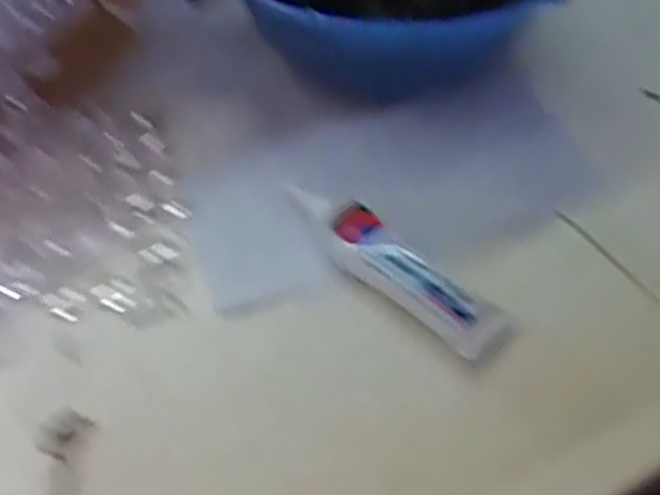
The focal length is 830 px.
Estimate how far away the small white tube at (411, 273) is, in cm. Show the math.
Edges: (287, 187), (493, 345)
Physical size ≈ 13.5 cm
Size in pixels = √((493 − 287)² + (345 − 187)²) = 260 px
Distance = focal length × physical size ÷ size in pixels = 830 × 13.5 ÷ 260 = 43.1 cm
